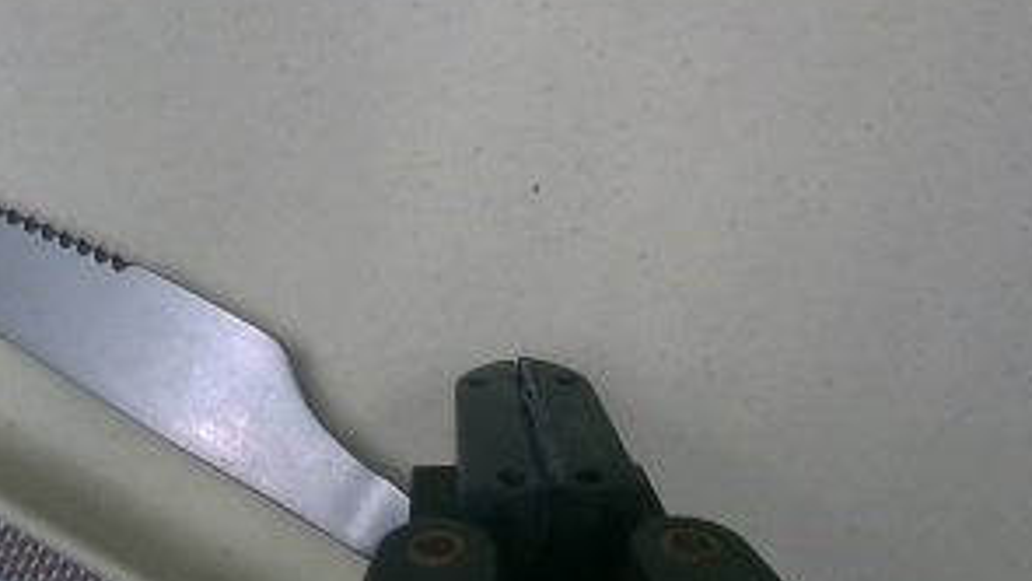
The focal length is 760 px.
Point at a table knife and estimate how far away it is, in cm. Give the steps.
Position in the image: (89, 327)
Opposite edges: (42, 358), (104, 252)
Size in pixels = sqrt((104 - 42)^2 + (358 - 252)^2) = 123 px
Real size ≈ 1.9 cm
Distance from the camera = focal length * real size / size in pixels = 760 * 1.9 / 123 = 11.7 cm
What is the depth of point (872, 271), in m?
0.111
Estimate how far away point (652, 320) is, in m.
0.113
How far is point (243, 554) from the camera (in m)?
0.115
